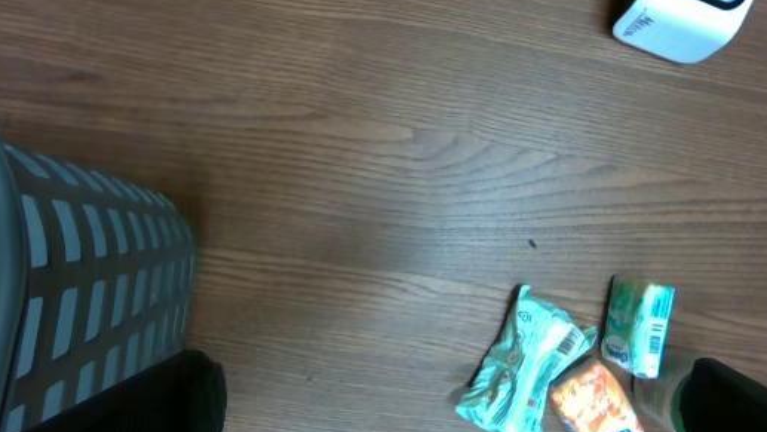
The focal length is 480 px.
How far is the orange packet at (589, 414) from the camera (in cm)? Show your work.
True size ~ 5.5 cm
Endpoints: (569, 428), (624, 392)
Size in the image = sqrt((624 - 569)**2 + (428 - 392)**2) = 66 px
Distance from the camera = focal length * true size / size in the image = 480 * 5.5 / 66 = 40.0 cm
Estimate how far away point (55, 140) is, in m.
0.374
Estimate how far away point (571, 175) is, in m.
0.431
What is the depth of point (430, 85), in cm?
41.5
